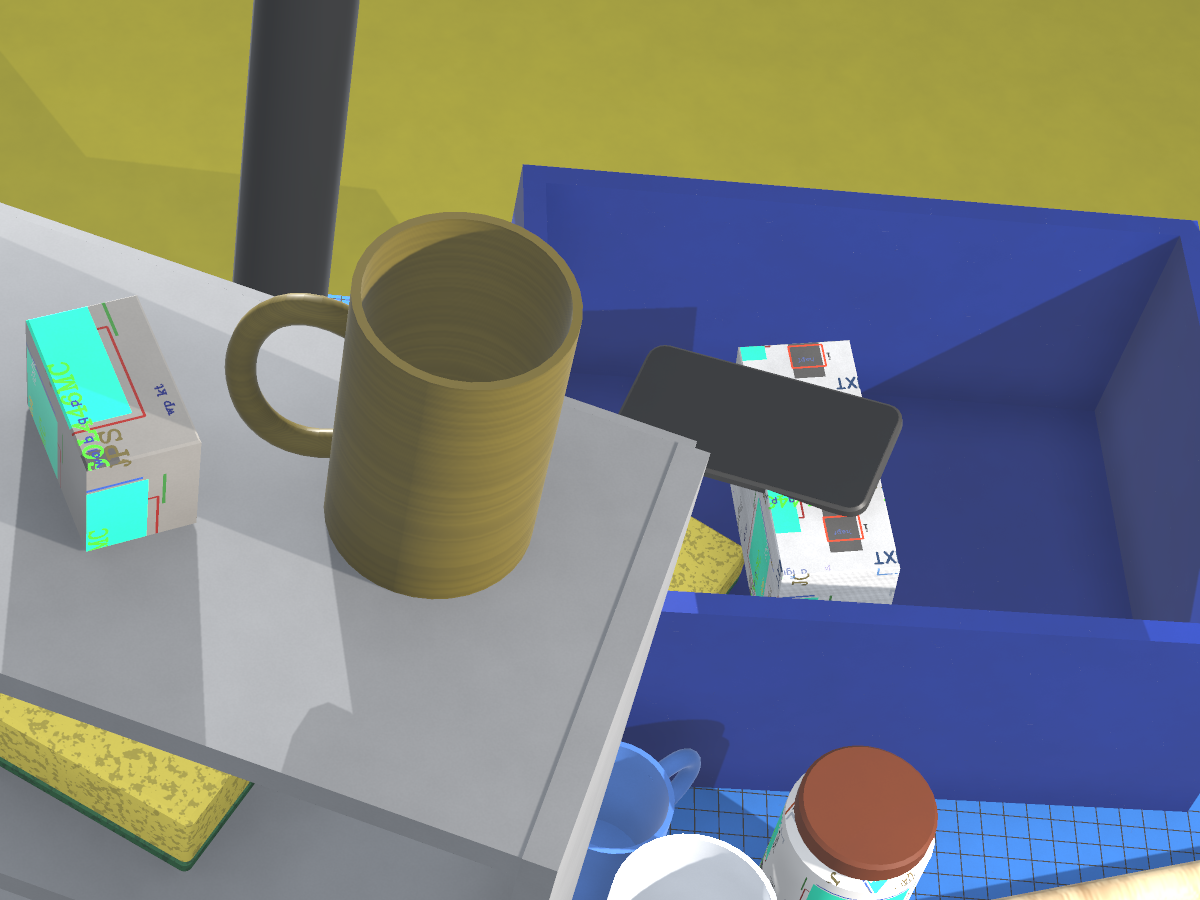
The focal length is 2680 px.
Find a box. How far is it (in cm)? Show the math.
Location: (112, 422)
Opposite edges: (69, 310), (157, 532)
Apparent size = sqrt((157 - 69)^2 + (532 - 310)^2) = 239 px
Actual size ≈ 7.8 cm
Distance = focal length * actual size / apparent size = 2680 * 7.8 / 239 = 87.5 cm
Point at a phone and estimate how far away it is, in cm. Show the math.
Location: (768, 428)
Opposite edges: (629, 393), (885, 465)
Apparent size = sqrt((885 - 629)^2 + (465 - 393)^2) = 266 px
Actual size ≈ 15.1 cm
Distance = focal length * actual size / apparent size = 2680 * 15.1 / 266 = 152.1 cm
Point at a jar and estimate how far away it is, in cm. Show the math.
Location: (853, 829)
Opposite edges: (777, 822), (937, 822)
Apparent size = 937 - 777 = 160 px
Actual size ≈ 8.0 cm
Distance = focal length * actual size / apparent size = 2680 * 8.0 / 160 = 134.0 cm
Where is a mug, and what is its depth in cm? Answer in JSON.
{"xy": [413, 433], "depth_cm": 81.4}
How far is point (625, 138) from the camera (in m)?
3.097
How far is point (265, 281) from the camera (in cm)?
135.9
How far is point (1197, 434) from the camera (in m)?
1.517
